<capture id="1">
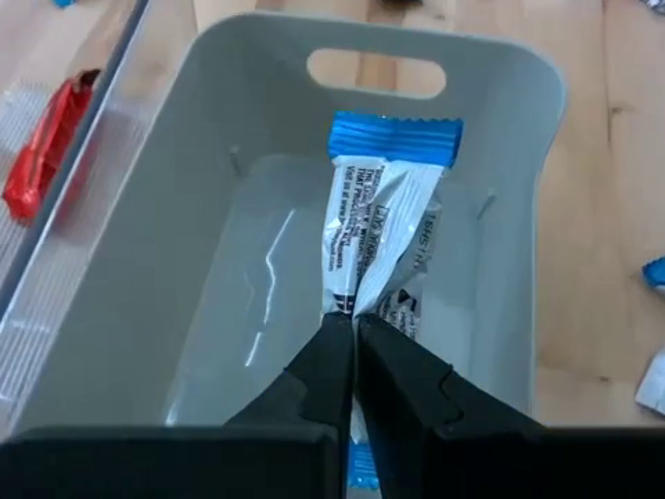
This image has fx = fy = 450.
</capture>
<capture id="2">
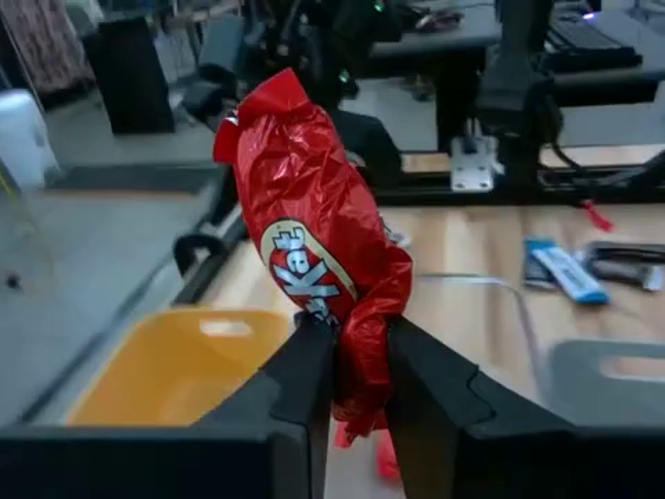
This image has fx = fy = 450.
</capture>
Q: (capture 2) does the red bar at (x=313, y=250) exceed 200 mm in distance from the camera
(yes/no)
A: no
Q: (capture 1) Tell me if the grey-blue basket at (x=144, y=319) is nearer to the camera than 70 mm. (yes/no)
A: no
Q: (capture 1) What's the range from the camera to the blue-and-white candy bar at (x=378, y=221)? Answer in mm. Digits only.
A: 107
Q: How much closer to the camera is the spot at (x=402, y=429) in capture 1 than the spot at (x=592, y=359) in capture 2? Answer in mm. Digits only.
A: 230
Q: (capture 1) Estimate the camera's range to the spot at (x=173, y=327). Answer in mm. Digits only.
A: 186
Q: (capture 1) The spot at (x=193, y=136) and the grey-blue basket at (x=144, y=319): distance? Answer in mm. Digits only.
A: 74
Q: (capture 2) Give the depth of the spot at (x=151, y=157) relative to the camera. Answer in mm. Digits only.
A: 3692
